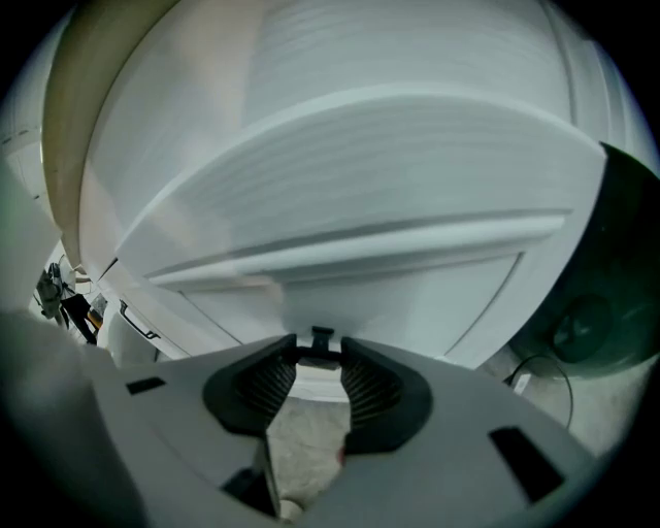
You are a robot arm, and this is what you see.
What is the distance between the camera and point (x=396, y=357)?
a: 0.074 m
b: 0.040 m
a
